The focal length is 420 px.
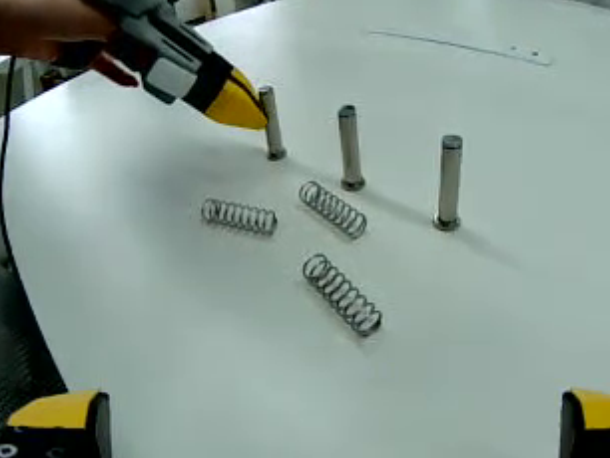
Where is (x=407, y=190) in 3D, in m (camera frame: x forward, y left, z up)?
(0.276, -0.069, 0.026)

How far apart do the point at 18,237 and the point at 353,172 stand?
0.934 ft

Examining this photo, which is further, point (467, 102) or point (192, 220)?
point (467, 102)

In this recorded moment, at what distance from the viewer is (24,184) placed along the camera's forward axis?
0.38 meters

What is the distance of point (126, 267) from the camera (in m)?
0.26

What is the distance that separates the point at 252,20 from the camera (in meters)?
0.80

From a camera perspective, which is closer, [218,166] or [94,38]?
[94,38]

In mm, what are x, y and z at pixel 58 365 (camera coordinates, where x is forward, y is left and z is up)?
(199, 139, -78)

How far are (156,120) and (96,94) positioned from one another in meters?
0.23

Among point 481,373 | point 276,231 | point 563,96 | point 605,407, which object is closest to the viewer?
point 605,407

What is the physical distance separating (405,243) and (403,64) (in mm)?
315

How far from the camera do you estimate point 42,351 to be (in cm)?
23.4

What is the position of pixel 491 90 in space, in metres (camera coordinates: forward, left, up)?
(0.387, -0.192, 0.142)

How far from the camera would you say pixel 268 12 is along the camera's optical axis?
84.9 cm

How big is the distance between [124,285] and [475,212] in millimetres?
224

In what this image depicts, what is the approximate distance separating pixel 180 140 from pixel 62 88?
1.532 ft

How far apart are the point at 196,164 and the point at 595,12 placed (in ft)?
3.03

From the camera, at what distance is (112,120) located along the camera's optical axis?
46.7 centimetres

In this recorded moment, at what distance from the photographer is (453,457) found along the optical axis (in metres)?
0.14

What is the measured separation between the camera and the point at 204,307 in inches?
8.74

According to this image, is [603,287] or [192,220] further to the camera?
[192,220]

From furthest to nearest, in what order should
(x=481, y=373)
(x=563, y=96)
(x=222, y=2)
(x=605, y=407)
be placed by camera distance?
(x=222, y=2)
(x=563, y=96)
(x=481, y=373)
(x=605, y=407)

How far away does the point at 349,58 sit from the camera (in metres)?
0.51
